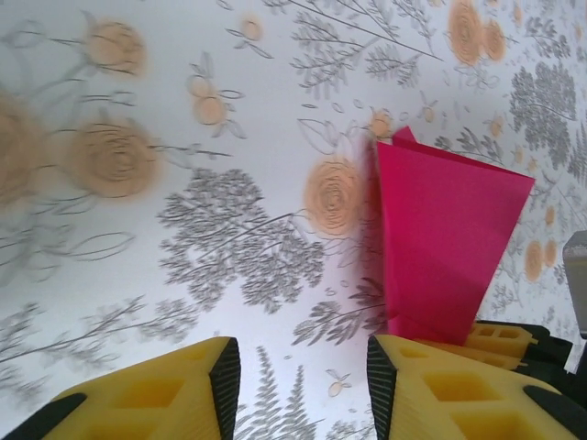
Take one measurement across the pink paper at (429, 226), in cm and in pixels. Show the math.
Actual span ≈ 10.4 cm
Edges: (388, 329), (458, 156)
Span in pixels = √((458 − 388)² + (329 − 156)²) = 187 px
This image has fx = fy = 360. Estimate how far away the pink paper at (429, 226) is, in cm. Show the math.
Distance from the camera = focal length × actual span ÷ span in pixels = 360 × 10.4 ÷ 187 = 20.0 cm
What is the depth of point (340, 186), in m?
0.191
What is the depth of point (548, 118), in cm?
34.8
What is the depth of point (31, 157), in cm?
11.3
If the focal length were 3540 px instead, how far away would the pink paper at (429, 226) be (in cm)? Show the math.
Distance from the camera = focal length × actual span ÷ span in pixels = 3540 × 10.4 ÷ 187 = 196.9 cm
